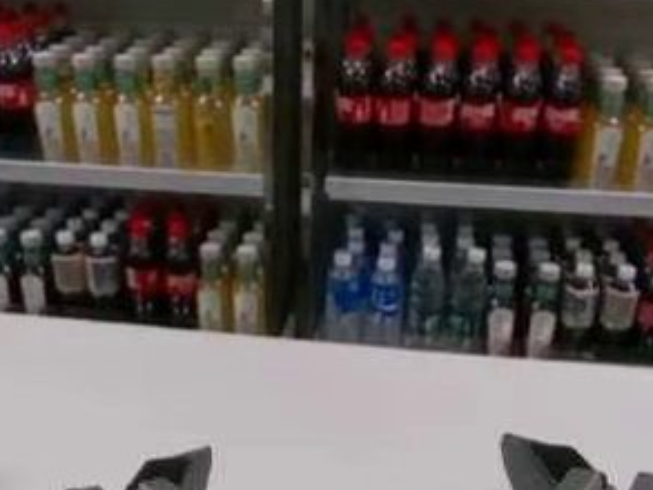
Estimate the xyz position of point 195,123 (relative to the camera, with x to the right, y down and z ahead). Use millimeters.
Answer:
(-236, -217, 1358)

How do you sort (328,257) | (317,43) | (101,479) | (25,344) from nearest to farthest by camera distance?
(101,479)
(25,344)
(317,43)
(328,257)

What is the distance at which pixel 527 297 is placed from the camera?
4.464 feet

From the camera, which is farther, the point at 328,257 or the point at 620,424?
the point at 328,257

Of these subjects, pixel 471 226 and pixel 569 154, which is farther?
pixel 471 226

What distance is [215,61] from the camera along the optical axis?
1.321 meters

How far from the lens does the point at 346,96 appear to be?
1288 millimetres

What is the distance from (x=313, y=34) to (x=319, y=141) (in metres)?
0.197

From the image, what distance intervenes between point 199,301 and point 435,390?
0.944 meters

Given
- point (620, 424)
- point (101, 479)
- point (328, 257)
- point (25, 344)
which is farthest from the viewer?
point (328, 257)

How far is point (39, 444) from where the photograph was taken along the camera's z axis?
494mm

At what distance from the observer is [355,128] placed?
4.294 ft

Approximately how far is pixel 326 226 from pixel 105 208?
0.519 metres

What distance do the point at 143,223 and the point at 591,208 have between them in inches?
32.45

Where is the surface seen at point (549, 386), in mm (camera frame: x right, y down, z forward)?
(176, 111, 571)

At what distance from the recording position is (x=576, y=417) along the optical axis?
53.1 centimetres

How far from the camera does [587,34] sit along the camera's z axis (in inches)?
59.37

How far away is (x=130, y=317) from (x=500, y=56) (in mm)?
846

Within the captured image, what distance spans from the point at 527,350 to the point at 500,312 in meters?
0.092

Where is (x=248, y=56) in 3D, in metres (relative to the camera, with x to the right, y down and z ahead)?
(-0.136, -0.327, 1.325)

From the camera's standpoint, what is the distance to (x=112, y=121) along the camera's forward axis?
137.0 centimetres

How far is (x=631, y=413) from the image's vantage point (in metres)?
0.539

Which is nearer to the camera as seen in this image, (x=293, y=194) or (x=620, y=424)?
(x=620, y=424)
